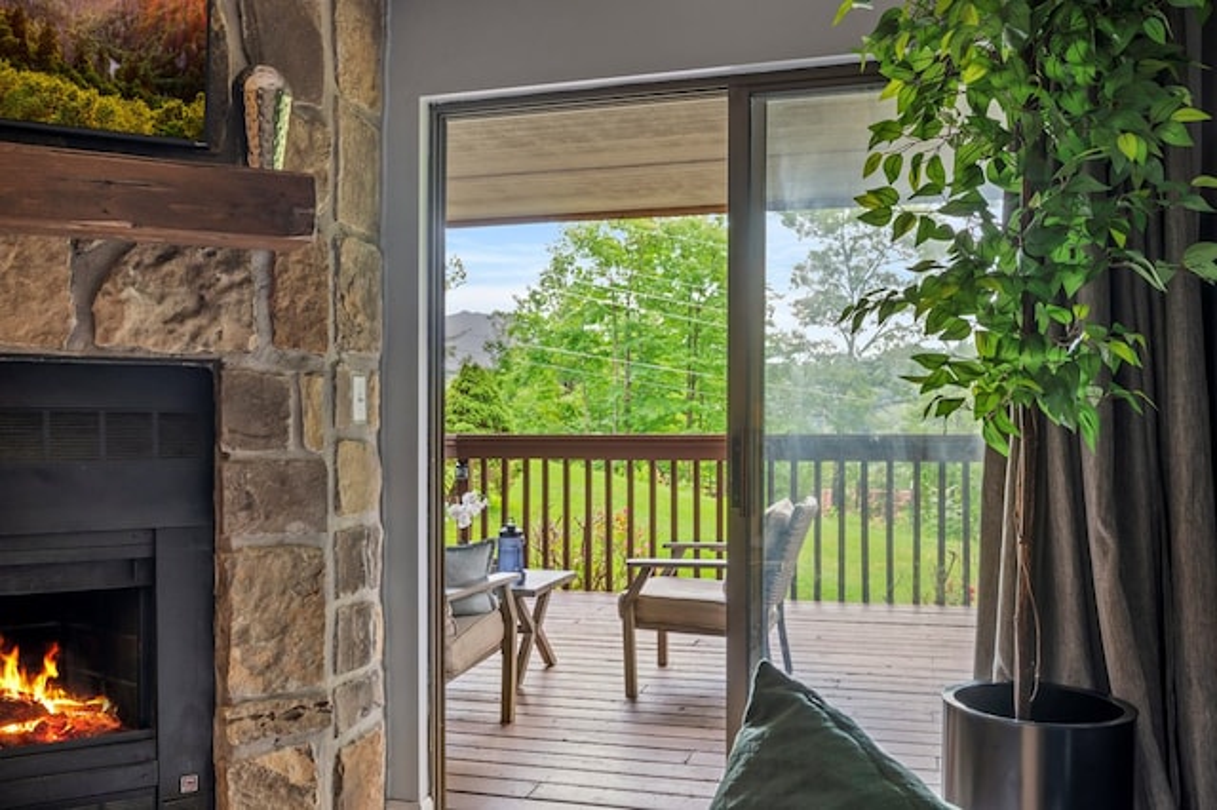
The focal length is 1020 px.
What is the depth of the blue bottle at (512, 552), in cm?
456.6
